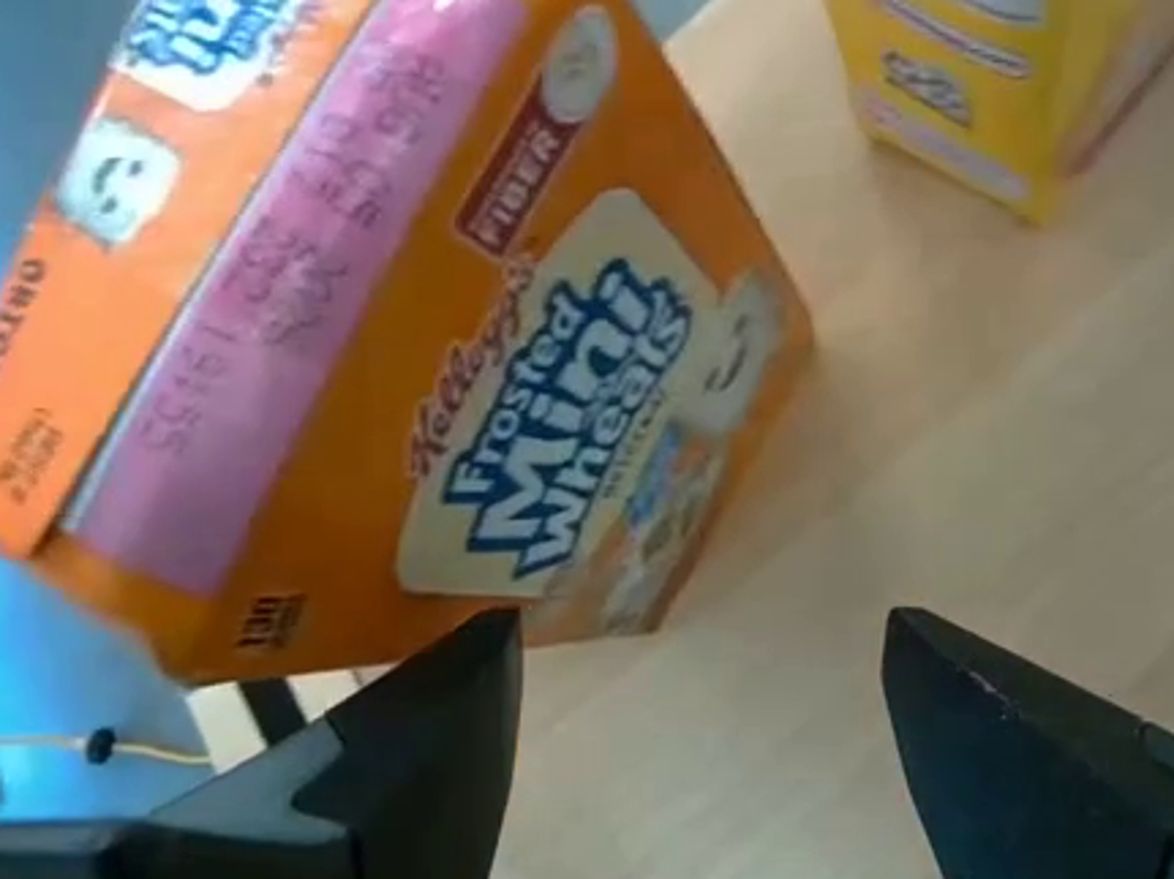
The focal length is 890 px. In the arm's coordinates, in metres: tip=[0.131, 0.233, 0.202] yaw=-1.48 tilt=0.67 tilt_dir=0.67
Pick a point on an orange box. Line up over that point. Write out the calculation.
Orange box: at (390, 349)
Going straight down, the gripper lands at: (828, 657)
Error right in the image ≈ -0.012 m
Error up in the image ≈ 0.024 m
Image right, in the arm's axes = (cos(yaw), sin(yaw)) = (cos(-1.48), sin(-1.48)) = (0.091, -0.996)
Image up, in the arm's axes = (-sin(yaw), cos(yaw)) = (0.996, 0.091)
Move = error right × image right + error up × image up = -0.012 × (0.091, -0.996) + 0.024 × (0.996, 0.091) = (0.023, 0.014) m
Goal = tip + move = (0.131, 0.233) + (0.023, 0.014) = (0.154, 0.247) m
Distance to move = √(0.023² + 0.014²) = 0.027 m
Lined up to begin with (within 0.02 m)? 0.027 ≥ 0.02, so no
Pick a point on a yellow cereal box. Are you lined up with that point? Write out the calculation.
Yellow cereal box: at (995, 83)
Going straight down, the gripper lands at: (828, 657)
Error right in the image ≈ 0.038 m
Error up in the image ≈ 0.081 m
Image right, in the arm's axes = (cos(yaw), sin(yaw)) = (cos(-1.48), sin(-1.48)) = (0.091, -0.996)
Image up, in the arm's axes = (-sin(yaw), cos(yaw)) = (0.996, 0.091)
Move = error right × image right + error up × image up = 0.038 × (0.091, -0.996) + 0.081 × (0.996, 0.091) = (0.084, -0.030) m
Goal = tip + move = (0.131, 0.233) + (0.084, -0.030) = (0.215, 0.203) m
Distance to move = √(0.084² + (-0.030)²) = 0.089 m
Lined up (within 0.02 m)? 0.089 ≥ 0.02, so no
